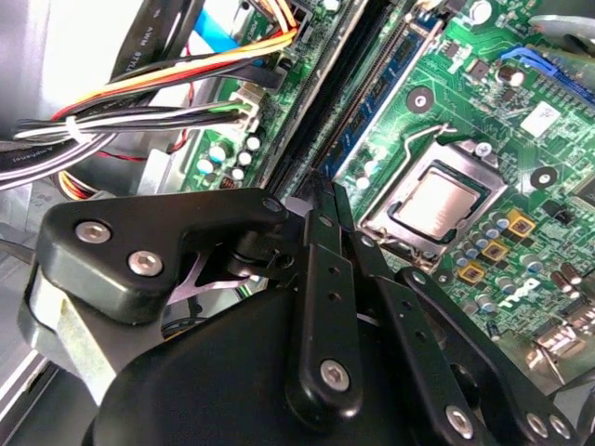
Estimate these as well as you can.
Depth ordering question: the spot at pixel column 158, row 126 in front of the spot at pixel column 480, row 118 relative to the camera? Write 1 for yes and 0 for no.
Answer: 1
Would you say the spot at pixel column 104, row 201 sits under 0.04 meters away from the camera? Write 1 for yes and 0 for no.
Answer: 0
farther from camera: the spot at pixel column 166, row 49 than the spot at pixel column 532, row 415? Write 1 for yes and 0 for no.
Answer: 1
